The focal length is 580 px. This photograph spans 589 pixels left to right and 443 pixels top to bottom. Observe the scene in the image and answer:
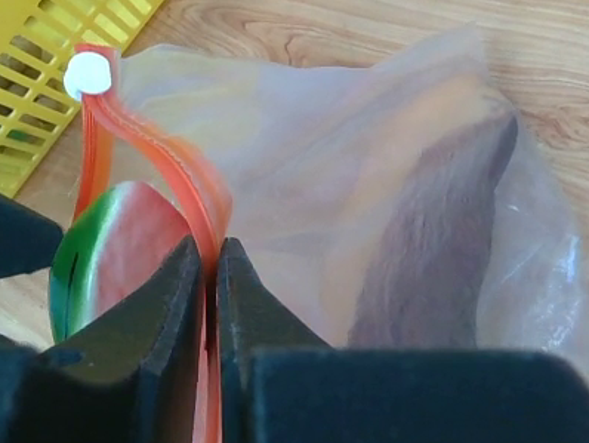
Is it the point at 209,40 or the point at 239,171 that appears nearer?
the point at 239,171

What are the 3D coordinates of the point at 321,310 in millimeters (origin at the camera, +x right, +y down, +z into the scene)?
(16, 53, 352)

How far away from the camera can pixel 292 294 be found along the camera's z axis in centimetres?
36.6

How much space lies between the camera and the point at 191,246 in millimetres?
136

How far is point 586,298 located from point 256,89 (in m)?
0.234

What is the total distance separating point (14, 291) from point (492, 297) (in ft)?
1.142

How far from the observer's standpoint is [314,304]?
0.357 m

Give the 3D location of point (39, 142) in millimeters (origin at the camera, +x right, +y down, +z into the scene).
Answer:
(-200, -61, 430)

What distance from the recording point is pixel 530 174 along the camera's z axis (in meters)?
0.342

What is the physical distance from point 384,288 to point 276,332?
0.262 m

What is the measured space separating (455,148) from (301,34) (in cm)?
14.1

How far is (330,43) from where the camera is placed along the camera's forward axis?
398 mm

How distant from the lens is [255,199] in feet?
1.248

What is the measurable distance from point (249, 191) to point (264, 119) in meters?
0.051

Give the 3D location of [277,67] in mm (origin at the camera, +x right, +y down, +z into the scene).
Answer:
(-12, -107, 394)

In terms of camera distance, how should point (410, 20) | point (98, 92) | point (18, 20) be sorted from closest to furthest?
point (98, 92) < point (18, 20) < point (410, 20)

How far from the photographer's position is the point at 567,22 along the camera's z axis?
356 mm

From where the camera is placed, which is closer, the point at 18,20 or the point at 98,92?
the point at 98,92

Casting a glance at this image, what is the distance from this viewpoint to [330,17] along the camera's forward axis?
0.401m

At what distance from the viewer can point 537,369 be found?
3.5cm

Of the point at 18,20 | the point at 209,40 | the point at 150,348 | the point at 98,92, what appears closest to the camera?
the point at 150,348

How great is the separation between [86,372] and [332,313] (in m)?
0.289

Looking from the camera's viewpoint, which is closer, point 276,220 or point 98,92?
point 98,92
